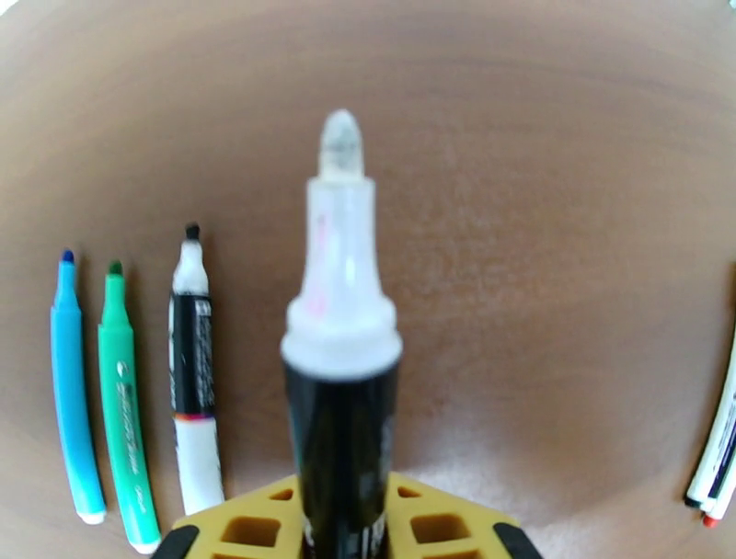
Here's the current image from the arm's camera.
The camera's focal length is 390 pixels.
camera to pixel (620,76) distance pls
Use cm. 14 centimetres
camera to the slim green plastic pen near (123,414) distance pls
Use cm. 12 centimetres
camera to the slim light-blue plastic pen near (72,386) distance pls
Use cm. 13 centimetres
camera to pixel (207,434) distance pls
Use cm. 12 centimetres
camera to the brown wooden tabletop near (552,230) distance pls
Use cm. 14 centimetres
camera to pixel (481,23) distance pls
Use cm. 15 centimetres
